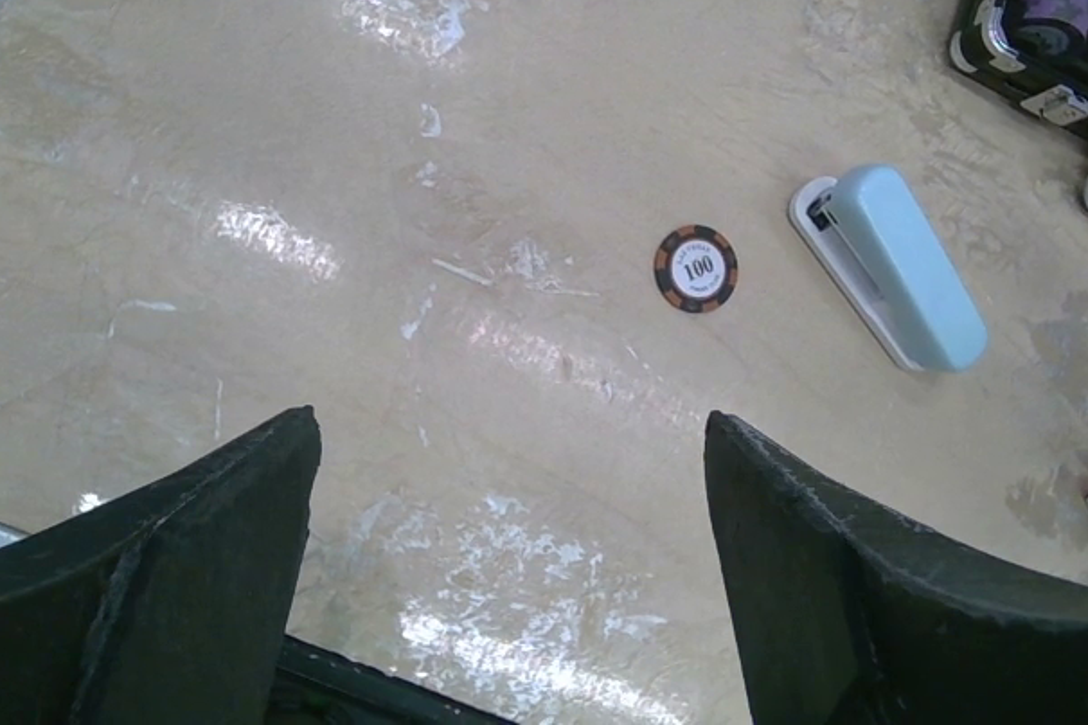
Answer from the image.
Q1. Find a stapler. Give the pixel, then the depth in cm.
A1. x=894, y=267, 32.6 cm

Q2. Where in the image do you see the poker chip, and how far from the camera (in cm)?
A2. x=696, y=268, 35.0 cm

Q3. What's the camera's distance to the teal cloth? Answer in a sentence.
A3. There isn't a teal cloth in this view.

